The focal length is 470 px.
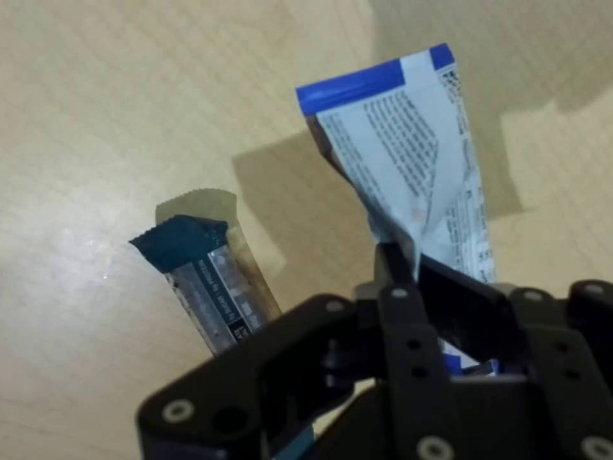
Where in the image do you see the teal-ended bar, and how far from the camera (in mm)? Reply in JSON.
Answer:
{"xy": [211, 287], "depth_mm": 240}

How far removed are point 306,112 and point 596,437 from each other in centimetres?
12.2

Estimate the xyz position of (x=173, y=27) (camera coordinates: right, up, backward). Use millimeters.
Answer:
(-60, 91, -213)

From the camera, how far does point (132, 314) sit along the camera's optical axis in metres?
0.263

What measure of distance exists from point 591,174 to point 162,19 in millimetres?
235

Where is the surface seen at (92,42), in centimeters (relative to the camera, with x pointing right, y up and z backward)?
(-9.5, 8.4, -21.2)

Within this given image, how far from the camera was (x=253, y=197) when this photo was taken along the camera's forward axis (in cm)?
24.5

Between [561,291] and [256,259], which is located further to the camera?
[561,291]

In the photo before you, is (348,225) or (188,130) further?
(348,225)

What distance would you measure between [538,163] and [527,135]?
0.018 meters

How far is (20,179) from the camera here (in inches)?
9.12

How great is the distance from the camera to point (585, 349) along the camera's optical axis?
0.092 metres

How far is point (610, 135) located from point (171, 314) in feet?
0.852

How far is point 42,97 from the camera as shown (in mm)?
219

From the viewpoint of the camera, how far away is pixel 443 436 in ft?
0.233

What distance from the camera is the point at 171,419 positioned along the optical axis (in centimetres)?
8.4

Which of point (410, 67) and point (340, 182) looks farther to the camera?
point (340, 182)

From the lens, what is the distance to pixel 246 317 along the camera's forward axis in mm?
250
